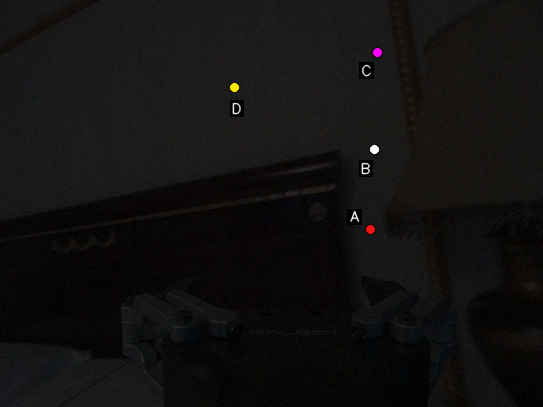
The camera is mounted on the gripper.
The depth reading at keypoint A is 85.5 cm.
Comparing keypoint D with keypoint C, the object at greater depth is keypoint D.
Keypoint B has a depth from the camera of 84.4 cm.
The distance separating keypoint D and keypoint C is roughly 42.1 cm.
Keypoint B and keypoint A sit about 20.4 cm from each other.
